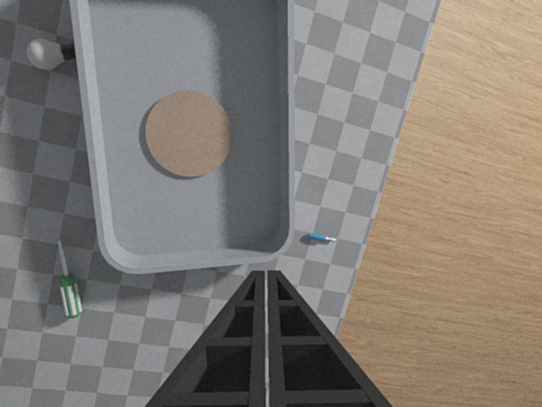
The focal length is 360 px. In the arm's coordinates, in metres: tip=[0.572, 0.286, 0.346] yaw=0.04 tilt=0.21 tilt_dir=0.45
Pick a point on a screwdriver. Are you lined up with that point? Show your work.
Screwdriver: pixel (69, 287)
Where the gripper would land: (216, 184)
Offset right in the picture: about -0.155 m
Offset up in the picture: about -0.101 m
Picture right, in the arm's axes = (cos(yaw), sin(yaw)) = (cos(0.04), sin(0.04)) = (0.999, 0.040)
Picture up, in the arm's axes = (-sin(yaw), cos(yaw)) = (-0.040, 0.999)
Move = offset right * picture right + offset up * picture up = -0.155 * (0.999, 0.040) + (-0.101) * (-0.040, 0.999) = (-0.151, -0.107) m
Goal = tip + move = (0.572, 0.286) + (-0.151, -0.107) = (0.421, 0.179) m
Length of the move = sqrt((-0.151)^2 + (-0.107)^2) = 0.185 m
Lined up (within 0.02 m)? 0.185 >= 0.02, so no
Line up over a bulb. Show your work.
Bulb: pixel (49, 53)
Where the gripper would land: (216, 184)
Offset right in the picture: about -0.145 m
Offset up in the picture: about 0.125 m
Picture right, in the arm's axes = (cos(yaw), sin(yaw)) = (cos(0.04), sin(0.04)) = (0.999, 0.040)
Picture up, in the arm's axes = (-sin(yaw), cos(yaw)) = (-0.040, 0.999)
Move = offset right * picture right + offset up * picture up = -0.145 * (0.999, 0.040) + 0.125 * (-0.040, 0.999) = (-0.150, 0.119) m
Goal = tip + move = (0.572, 0.286) + (-0.150, 0.119) = (0.422, 0.405) m
Length of the move = sqrt((-0.150)^2 + 0.119^2) = 0.191 m
Already lined up (within 0.02 m)? 0.191 >= 0.02, so no
